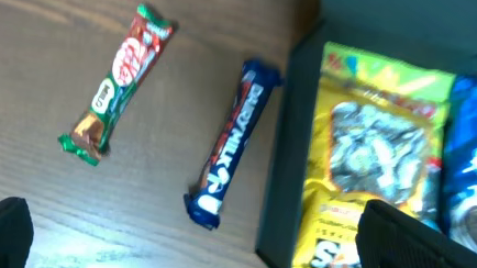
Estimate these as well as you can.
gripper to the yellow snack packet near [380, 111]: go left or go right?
right

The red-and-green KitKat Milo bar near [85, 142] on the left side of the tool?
yes

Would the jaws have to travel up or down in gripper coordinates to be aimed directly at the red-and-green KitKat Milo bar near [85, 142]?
down

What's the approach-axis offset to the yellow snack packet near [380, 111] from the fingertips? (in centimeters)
16.4 centimeters

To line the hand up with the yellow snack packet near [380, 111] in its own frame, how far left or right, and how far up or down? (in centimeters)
14.3 centimeters right, 5.9 centimeters down

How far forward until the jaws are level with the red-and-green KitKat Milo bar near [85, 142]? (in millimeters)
168 millimeters

